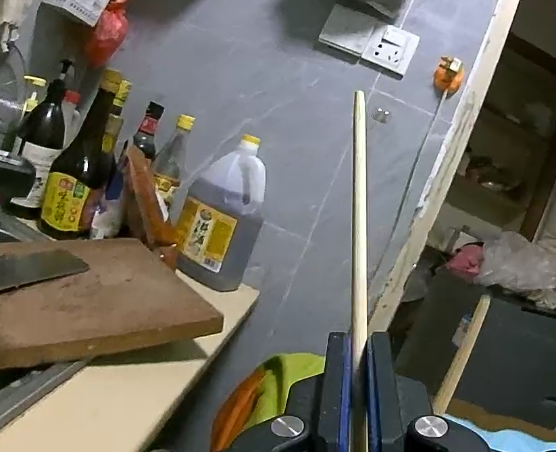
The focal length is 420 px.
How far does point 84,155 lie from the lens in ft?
1.906

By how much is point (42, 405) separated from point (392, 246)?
61.8 cm

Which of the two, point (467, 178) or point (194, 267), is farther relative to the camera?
point (467, 178)

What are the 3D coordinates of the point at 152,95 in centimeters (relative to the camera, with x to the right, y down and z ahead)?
(-25.2, -25.1, 76.0)

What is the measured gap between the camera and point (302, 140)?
28.67 inches

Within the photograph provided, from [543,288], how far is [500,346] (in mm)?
255

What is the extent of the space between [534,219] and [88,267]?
1.979m

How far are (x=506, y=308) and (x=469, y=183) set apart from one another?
1042 mm

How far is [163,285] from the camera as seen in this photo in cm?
46.4

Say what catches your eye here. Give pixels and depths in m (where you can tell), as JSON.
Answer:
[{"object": "wooden chopping board", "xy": [34, 303], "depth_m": 0.355}, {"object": "wooden chopstick", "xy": [359, 215]}]

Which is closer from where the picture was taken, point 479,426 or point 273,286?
point 479,426

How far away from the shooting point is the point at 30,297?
0.363m

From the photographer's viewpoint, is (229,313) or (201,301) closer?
(201,301)

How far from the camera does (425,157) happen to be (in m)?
0.706

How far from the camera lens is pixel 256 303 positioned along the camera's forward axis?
0.742 metres

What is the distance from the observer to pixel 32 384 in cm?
27.0

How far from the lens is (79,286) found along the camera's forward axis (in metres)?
0.411

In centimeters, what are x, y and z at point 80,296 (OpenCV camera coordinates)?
(-20.9, 7.0, 39.3)
